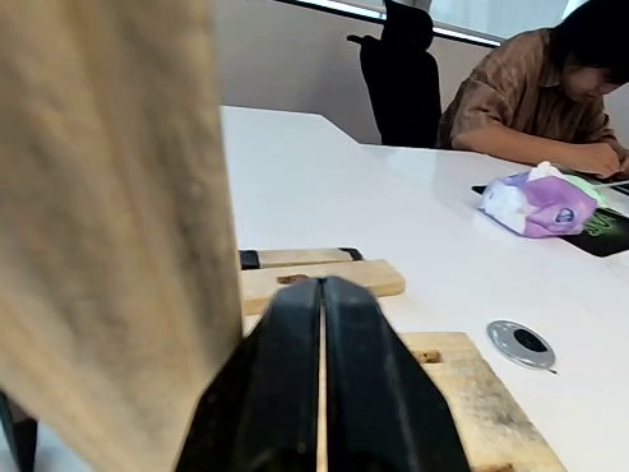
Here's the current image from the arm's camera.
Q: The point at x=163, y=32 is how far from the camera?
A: 61mm
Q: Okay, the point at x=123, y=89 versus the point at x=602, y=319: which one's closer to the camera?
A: the point at x=123, y=89
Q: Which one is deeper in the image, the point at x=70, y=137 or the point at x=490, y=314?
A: the point at x=490, y=314
